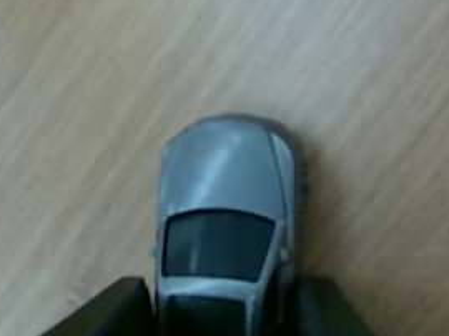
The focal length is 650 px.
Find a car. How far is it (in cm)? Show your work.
Pixel: (233, 168)
Edge pixels: (156, 304), (291, 308)
Span in pixels = sqrt((291 - 156)^2 + (308 - 304)^2) = 135 px
True span ≈ 2.2 cm
Depth = focal length * true span / span in pixels = 650 * 2.2 / 135 = 10.6 cm
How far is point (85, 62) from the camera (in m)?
0.13
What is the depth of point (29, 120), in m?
0.13
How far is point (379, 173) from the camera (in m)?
0.11
